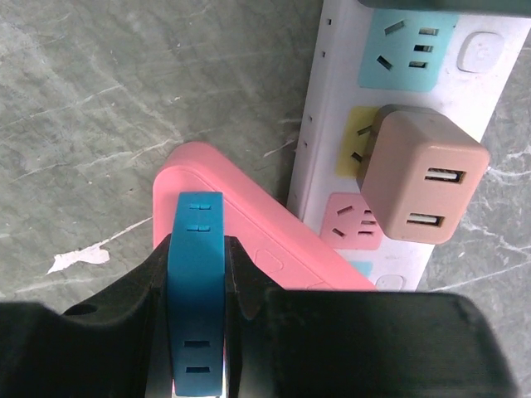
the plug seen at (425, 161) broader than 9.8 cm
No
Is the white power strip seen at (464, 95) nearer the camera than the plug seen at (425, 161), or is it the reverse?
The plug
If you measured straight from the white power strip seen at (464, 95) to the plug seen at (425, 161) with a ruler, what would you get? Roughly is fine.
6 cm
